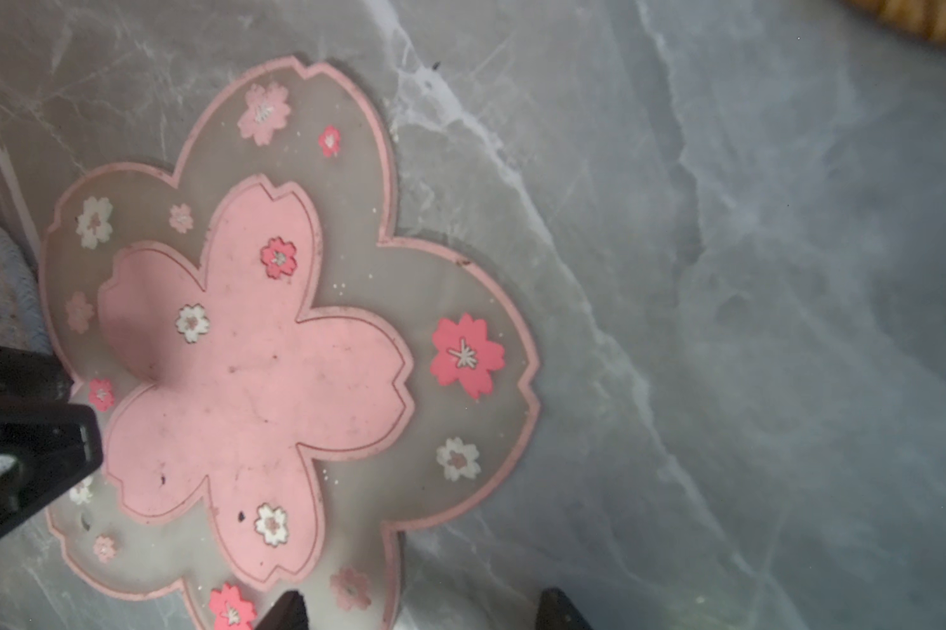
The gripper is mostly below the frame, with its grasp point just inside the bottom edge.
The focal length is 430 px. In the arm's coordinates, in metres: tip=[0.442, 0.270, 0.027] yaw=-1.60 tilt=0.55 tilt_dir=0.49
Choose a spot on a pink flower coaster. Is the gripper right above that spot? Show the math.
Pink flower coaster: at (254, 382)
Where the gripper would land: (428, 589)
Error right in the picture ~ -0.048 m
Error up in the picture ~ 0.047 m
Picture right, in the arm's axes = (cos(yaw), sin(yaw)) = (cos(-1.60), sin(-1.60)) = (-0.029, -1.000)
Picture up, in the arm's axes = (-sin(yaw), cos(yaw)) = (1.000, -0.029)
Move = error right * picture right + error up * picture up = -0.048 * (-0.029, -1.000) + 0.047 * (1.000, -0.029) = (0.048, 0.047) m
Goal = tip + move = (0.442, 0.270) + (0.048, 0.047) = (0.490, 0.317) m
Distance to move = sqrt(0.048**2 + 0.047**2) = 0.067 m
Lined up (within 0.02 m)? 0.067 >= 0.02, so no
